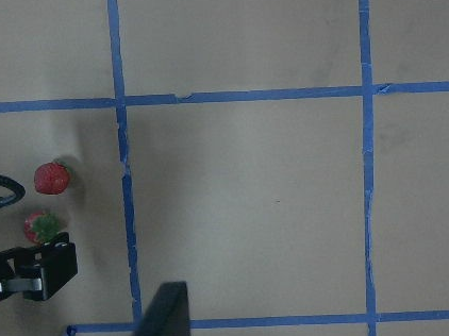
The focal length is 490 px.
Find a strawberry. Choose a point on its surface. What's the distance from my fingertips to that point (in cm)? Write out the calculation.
Where the fingertips would meet: at (335, 291), depth ≈ 16.0 cm
Strawberry: at (52, 175), depth ≈ 46.5 cm
Forward = object depth - fingertip depth = 46.5 - 16.0 = 30.5 cm
Right of the fingertips ≈ -24.4 cm
Down from the fingertips ≈ 0.1 cm
Total distance = √(forward² + right² + down²) = √(30.5² + (-24.4)² + 0.1²) = 39.1 cm
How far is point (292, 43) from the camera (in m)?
0.480
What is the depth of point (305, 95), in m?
0.486
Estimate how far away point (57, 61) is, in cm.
48.3
